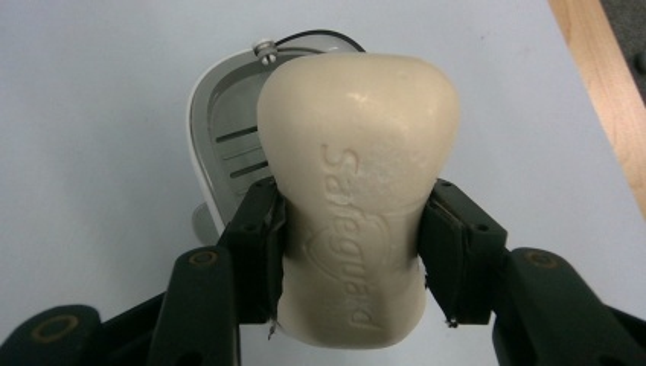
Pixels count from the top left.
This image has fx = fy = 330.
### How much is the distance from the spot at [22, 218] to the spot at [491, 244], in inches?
Close to 8.4 inches.

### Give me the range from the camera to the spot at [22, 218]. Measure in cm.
It's about 16.7 centimetres away.

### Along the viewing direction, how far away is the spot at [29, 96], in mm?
170 millimetres, roughly.

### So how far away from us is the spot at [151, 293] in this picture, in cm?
Looks like 17.4 centimetres.

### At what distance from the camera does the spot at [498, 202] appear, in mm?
About 206 millimetres.

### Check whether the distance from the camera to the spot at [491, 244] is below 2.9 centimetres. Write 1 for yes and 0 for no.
0

